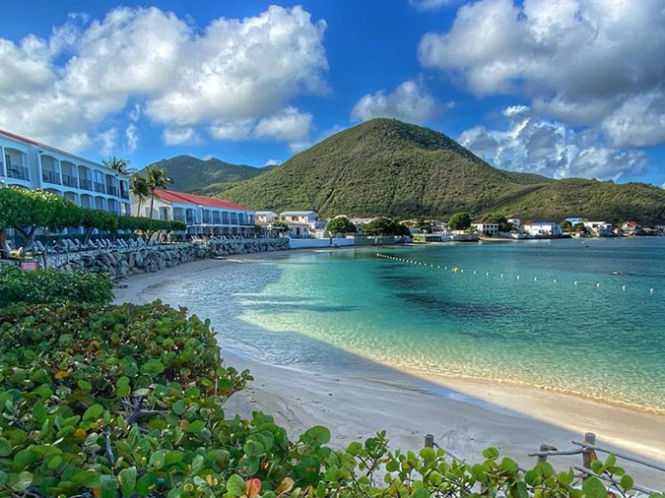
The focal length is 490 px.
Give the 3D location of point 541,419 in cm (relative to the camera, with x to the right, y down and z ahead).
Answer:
(419, 345, 893)

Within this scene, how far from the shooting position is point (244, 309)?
2356 centimetres

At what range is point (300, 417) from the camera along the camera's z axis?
9.14 metres

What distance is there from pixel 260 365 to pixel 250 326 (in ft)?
20.2

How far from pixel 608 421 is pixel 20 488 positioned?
9473 millimetres

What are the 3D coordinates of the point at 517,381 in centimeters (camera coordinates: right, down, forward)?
(487, 351, 1184)

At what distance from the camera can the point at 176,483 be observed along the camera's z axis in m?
2.96

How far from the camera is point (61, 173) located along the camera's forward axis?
47.3 meters

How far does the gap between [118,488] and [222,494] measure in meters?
0.67

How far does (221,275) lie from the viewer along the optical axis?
38.4 metres

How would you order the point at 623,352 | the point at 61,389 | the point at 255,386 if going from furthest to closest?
the point at 623,352
the point at 255,386
the point at 61,389

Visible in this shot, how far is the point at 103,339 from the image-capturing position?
6.14 m

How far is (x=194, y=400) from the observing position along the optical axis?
4.03m

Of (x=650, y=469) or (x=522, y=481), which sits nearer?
(x=522, y=481)

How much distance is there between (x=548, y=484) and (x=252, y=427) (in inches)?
85.0

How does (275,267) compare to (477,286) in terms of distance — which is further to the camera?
(275,267)

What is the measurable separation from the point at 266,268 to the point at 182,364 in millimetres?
40626

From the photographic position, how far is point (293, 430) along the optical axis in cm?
832

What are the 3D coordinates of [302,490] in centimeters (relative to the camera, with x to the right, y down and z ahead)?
(-14, 142, 286)

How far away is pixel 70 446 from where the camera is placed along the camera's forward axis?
3294 millimetres

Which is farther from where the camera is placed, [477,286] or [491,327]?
[477,286]

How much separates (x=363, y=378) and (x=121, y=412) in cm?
883

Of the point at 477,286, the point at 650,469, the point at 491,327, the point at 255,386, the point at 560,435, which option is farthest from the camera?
the point at 477,286
